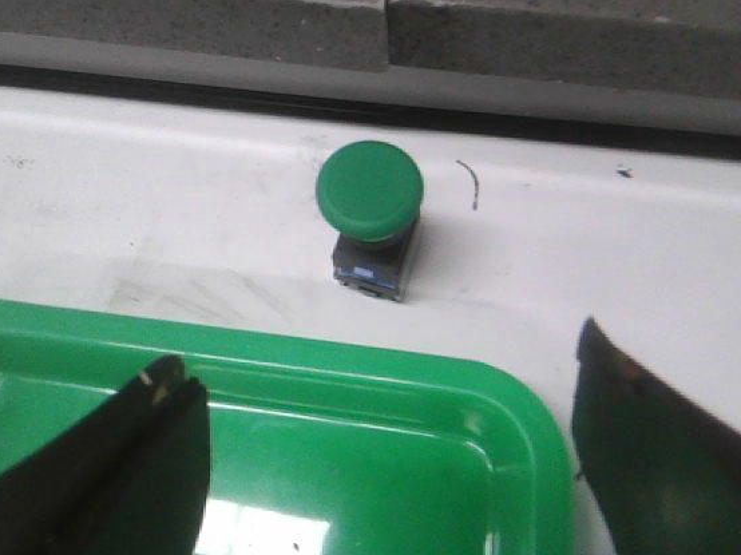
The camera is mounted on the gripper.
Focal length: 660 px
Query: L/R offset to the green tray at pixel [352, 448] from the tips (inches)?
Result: left by 0.5
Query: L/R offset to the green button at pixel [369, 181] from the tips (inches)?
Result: left by 0.2
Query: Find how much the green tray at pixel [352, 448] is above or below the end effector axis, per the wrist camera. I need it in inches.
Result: down by 4.1
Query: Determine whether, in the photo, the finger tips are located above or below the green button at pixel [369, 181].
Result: below
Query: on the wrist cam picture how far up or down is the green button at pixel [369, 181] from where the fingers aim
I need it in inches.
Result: up by 0.1
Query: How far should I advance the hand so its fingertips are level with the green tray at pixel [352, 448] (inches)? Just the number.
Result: 4.5
